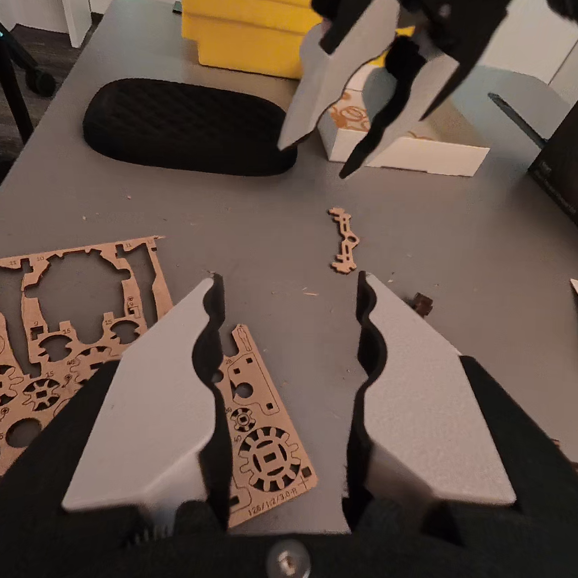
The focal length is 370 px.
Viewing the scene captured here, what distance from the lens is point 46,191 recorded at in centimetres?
27.2

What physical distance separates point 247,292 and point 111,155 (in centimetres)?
17.4

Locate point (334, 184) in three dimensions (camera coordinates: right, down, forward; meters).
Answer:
(0.043, -0.097, 0.350)

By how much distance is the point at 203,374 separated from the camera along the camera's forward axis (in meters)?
0.10

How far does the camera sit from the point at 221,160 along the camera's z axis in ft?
1.05

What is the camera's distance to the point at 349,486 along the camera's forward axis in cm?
17.2

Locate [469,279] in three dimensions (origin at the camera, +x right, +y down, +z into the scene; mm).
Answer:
(147, -8, 296)

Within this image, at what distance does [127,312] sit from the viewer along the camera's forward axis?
0.699 feet

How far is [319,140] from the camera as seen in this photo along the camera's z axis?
402 mm

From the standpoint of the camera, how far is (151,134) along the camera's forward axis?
312 millimetres

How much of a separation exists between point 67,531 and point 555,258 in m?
0.40

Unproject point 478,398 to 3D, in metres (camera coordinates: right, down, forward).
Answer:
(0.041, 0.024, 0.078)

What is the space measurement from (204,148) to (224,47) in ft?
0.70

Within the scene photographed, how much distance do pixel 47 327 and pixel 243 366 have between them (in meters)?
0.10

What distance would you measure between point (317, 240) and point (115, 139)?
0.18 m

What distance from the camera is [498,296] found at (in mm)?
289

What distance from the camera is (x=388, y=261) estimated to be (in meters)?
0.29
